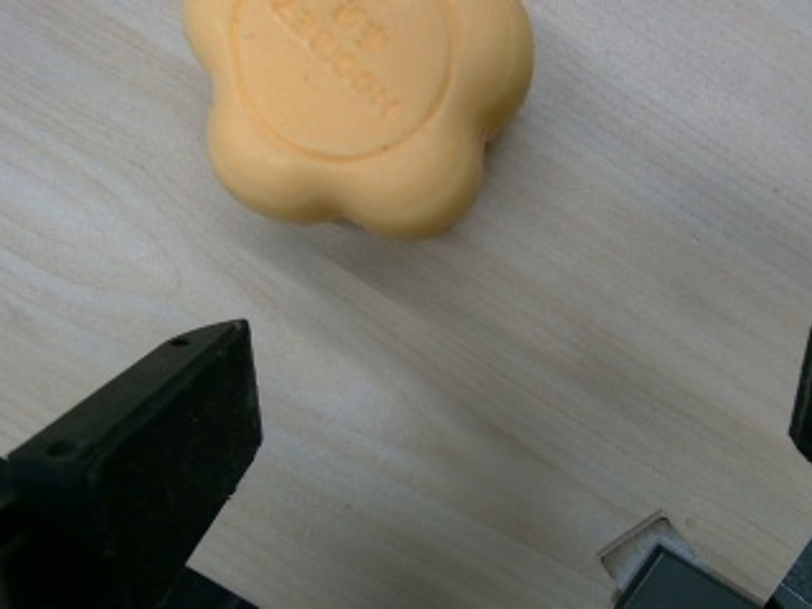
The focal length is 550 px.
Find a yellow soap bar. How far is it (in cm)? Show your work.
Position in the image: (371, 87)
Edge pixels: (211, 117), (511, 117)
Apparent size = 511 - 211 = 300 px
True size ≈ 5.4 cm
Depth = focal length · true size / apparent size = 550 · 5.4 / 300 = 9.9 cm
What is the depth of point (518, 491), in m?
0.139
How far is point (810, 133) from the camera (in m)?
0.129
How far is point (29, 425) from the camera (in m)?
0.136
